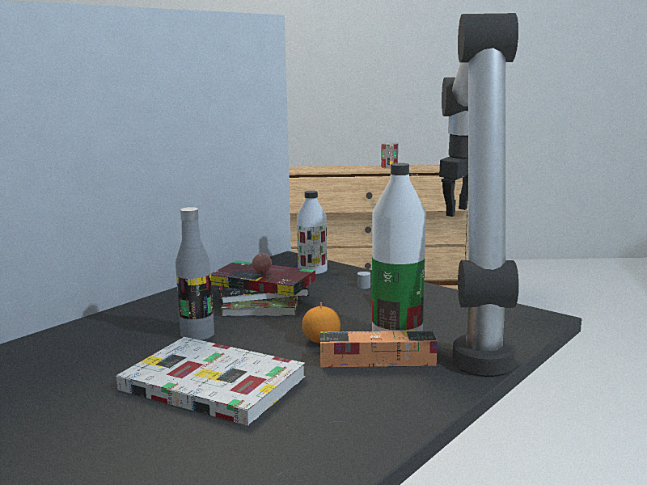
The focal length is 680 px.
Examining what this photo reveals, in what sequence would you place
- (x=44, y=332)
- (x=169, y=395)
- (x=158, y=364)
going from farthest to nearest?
(x=44, y=332) > (x=158, y=364) > (x=169, y=395)

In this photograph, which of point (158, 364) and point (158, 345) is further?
point (158, 345)

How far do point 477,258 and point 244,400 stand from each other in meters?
0.407

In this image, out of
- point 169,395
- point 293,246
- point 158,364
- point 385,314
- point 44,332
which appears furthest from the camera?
point 293,246

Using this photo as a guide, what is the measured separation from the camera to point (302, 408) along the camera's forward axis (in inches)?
37.84

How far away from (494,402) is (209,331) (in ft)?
1.654

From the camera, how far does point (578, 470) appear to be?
2.179m

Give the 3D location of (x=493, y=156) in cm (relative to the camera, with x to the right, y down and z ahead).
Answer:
(25.8, -13.1, 102.8)

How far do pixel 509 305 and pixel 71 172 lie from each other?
80.8 centimetres

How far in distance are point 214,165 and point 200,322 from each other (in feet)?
1.464

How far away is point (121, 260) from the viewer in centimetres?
136.1

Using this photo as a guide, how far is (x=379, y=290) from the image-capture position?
1.125 meters

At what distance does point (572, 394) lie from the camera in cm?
265.9

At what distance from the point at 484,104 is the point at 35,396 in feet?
2.637

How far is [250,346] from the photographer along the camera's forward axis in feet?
3.840

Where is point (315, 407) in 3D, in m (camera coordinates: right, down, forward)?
(-0.011, 0.235, 0.963)

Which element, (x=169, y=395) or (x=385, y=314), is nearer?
(x=169, y=395)

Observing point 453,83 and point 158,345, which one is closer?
point 158,345

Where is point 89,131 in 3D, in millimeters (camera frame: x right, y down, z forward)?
(-435, -207, 1261)

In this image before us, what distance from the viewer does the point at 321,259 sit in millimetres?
1552

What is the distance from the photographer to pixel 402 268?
1099 millimetres

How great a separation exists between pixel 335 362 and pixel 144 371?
0.296 metres

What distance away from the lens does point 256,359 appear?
1.064m
